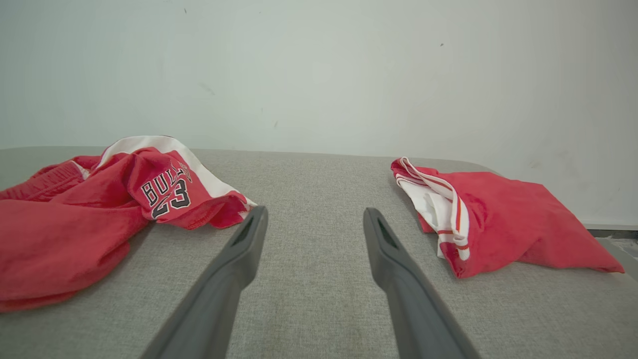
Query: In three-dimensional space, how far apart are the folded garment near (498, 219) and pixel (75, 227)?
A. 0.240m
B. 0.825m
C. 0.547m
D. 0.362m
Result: D
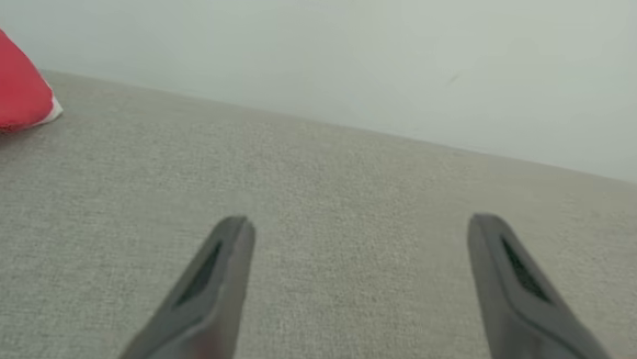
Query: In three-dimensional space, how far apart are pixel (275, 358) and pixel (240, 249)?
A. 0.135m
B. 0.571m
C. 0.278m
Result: A
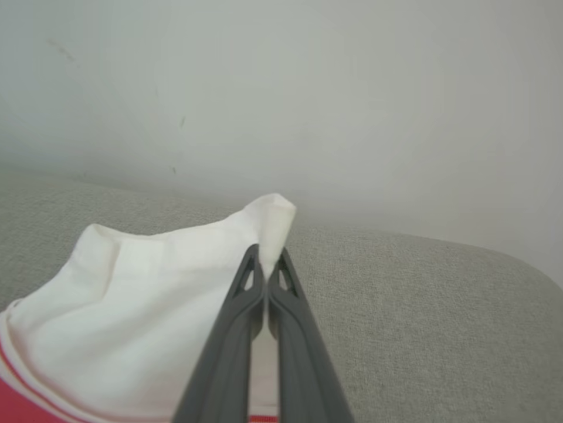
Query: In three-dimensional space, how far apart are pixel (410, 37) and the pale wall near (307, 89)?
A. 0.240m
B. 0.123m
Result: B
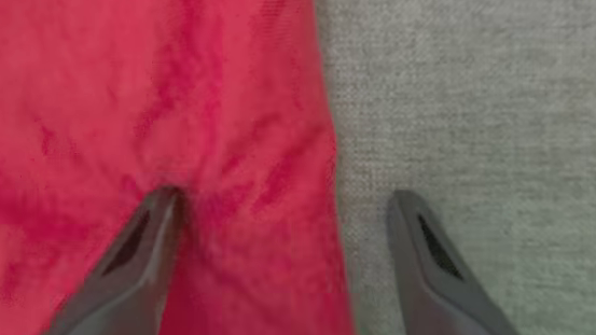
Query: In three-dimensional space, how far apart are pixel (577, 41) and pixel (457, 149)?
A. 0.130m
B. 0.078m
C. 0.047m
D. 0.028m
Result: D
